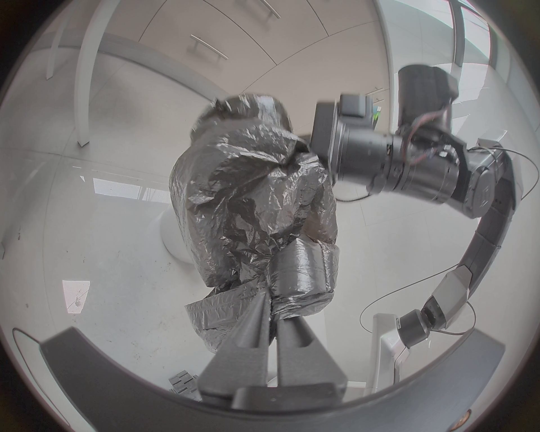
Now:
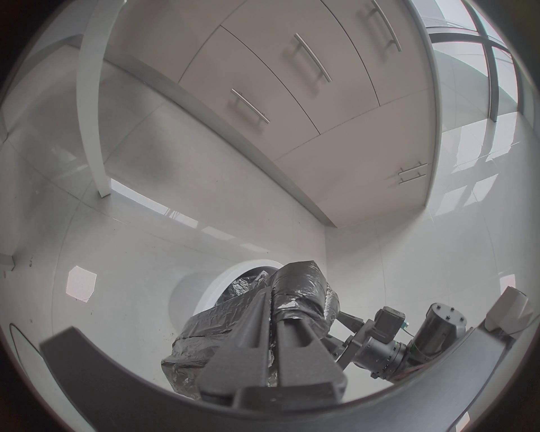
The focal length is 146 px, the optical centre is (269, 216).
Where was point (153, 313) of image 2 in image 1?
[146, 244]
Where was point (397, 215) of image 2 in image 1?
hidden
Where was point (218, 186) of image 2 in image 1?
[187, 124]
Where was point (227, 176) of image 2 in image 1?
[194, 116]
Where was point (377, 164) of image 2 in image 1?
[335, 90]
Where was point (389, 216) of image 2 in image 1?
hidden
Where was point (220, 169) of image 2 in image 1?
[186, 111]
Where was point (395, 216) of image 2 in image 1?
hidden
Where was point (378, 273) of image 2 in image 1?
[352, 197]
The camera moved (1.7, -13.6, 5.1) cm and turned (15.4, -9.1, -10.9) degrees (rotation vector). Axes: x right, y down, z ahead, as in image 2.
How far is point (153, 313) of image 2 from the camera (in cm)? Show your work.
Match in image 1: (146, 244)
Lens distortion: too large to triangulate
Depth ≈ 24.2 cm
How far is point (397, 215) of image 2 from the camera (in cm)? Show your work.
Match in image 1: hidden, so can't triangulate
Depth ≈ 79.4 cm
